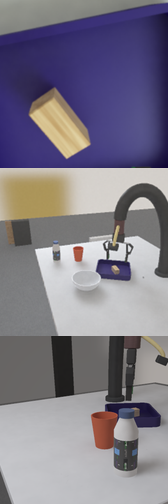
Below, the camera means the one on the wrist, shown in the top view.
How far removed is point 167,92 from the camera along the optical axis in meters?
0.20

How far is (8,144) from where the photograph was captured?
0.20 metres

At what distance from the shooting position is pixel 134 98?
0.656 ft

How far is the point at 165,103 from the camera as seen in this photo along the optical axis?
0.20 meters

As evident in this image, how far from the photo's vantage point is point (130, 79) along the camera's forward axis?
19.4cm

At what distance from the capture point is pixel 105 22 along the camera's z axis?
150 mm

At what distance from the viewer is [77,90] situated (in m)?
0.19

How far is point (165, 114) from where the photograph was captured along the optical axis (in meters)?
0.21

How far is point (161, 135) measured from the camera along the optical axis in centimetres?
21.4
